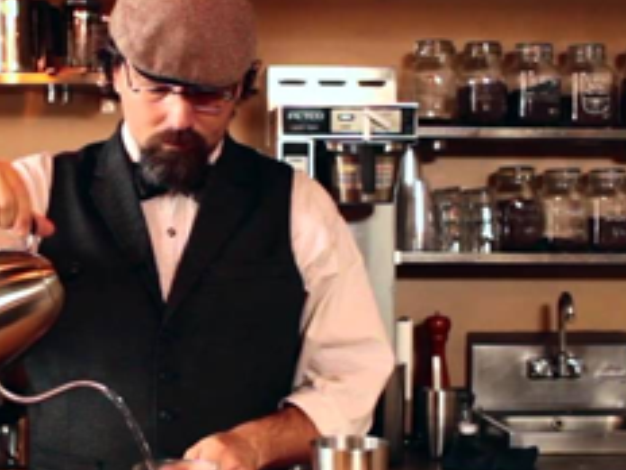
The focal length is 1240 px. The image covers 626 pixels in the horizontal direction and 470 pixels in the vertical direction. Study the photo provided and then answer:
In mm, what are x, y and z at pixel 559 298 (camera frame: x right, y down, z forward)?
(800, 211, 4259)

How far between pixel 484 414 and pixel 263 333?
2.10 m

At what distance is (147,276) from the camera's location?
6.93ft

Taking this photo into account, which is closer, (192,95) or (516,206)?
(192,95)

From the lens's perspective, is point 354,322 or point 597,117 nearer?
point 354,322

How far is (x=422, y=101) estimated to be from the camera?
404 cm

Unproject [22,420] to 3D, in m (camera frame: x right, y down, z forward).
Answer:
(-0.83, 0.53, 3.49)

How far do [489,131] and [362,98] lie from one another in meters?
0.43

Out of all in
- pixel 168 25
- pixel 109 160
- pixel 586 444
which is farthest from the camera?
pixel 586 444

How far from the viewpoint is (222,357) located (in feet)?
6.96

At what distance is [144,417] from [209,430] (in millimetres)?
114

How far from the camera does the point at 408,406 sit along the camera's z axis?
3.97m

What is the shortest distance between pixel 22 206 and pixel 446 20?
299 centimetres

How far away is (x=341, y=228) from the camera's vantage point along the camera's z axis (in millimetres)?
2289

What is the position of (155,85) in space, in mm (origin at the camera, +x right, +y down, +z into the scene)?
(-241, -230, 1901)

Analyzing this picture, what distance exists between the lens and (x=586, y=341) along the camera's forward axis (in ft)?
14.2

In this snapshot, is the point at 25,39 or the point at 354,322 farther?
the point at 25,39

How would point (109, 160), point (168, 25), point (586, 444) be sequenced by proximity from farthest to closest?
point (586, 444)
point (109, 160)
point (168, 25)

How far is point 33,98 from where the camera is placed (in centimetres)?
412

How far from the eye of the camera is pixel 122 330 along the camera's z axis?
2.09 metres

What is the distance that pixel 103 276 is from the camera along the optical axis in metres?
2.11

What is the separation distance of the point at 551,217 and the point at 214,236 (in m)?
2.10

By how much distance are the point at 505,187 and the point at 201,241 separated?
83.4 inches
